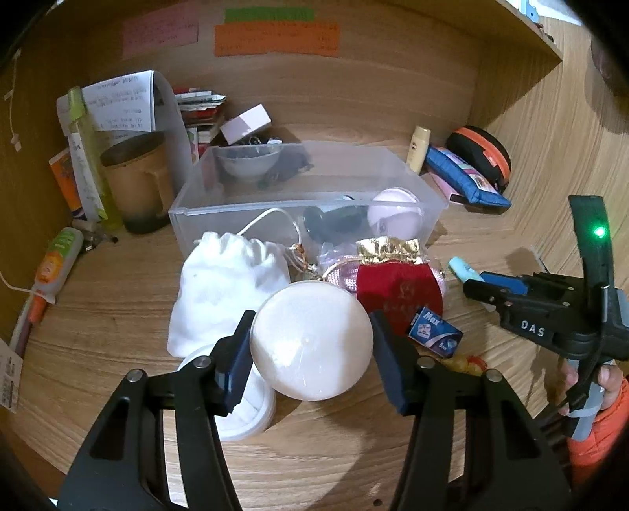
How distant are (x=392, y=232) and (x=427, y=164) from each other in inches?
12.15

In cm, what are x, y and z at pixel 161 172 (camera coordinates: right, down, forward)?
(-15.7, -8.5, 20.2)

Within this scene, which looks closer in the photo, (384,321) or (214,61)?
(384,321)

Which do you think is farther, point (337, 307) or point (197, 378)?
point (337, 307)

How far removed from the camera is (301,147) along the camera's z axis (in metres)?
0.300

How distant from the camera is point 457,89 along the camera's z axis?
35.3cm

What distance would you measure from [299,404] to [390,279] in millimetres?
116

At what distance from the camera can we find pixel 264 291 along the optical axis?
171mm

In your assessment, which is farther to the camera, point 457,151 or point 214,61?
point 457,151

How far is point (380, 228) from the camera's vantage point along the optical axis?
0.721ft

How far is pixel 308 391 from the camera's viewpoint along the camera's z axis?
93mm

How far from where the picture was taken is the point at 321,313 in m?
0.106

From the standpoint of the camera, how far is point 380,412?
0.455ft

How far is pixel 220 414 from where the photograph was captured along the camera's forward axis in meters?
0.062

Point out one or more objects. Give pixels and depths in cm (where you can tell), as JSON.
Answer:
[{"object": "clear plastic bin", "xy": [303, 197]}, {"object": "separate white lid", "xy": [244, 409], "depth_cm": 11.3}, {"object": "round white-lidded jar", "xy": [311, 347], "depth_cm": 9.7}, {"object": "white drawstring pouch", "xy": [224, 287], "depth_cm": 16.1}, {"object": "brown mug", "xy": [138, 185], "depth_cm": 21.0}, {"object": "small blue box", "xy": [434, 338], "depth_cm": 16.8}]

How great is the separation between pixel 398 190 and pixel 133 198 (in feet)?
0.988

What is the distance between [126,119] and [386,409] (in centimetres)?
36.8

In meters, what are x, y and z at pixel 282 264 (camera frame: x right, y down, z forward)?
(-0.025, 0.008, 0.189)
